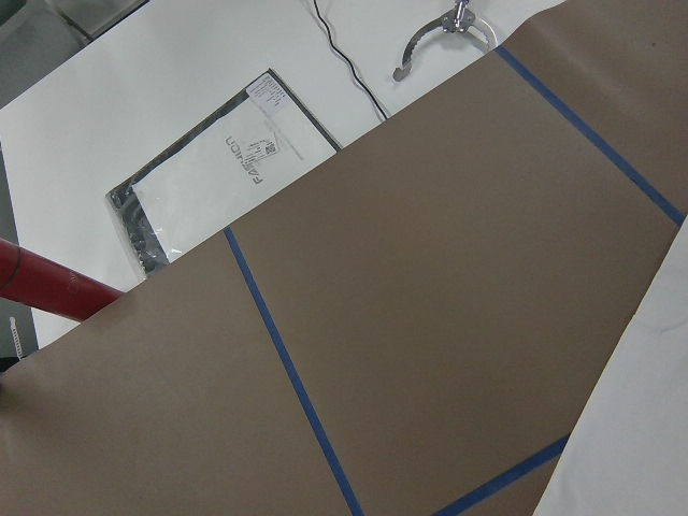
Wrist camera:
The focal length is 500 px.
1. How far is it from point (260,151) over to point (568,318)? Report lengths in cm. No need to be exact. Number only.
53
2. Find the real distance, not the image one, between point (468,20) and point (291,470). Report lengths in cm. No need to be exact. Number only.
65
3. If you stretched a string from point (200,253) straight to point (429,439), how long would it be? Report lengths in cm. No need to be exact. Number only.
36
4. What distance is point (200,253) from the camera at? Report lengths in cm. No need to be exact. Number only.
63
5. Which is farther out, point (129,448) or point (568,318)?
point (129,448)
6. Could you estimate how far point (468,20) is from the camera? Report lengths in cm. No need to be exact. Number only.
73
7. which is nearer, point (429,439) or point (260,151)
point (429,439)
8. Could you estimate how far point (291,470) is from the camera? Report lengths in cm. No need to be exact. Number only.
50
